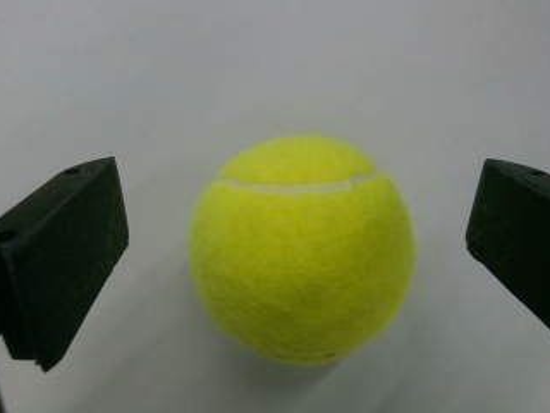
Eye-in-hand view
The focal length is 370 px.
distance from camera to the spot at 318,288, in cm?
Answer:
around 8.4 cm
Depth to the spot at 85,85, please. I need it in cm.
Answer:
around 15.5 cm
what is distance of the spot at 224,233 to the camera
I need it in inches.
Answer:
around 3.5 in
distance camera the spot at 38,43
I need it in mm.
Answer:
around 158 mm
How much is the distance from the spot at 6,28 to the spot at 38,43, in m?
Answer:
around 0.016 m
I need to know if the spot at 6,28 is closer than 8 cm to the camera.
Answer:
no
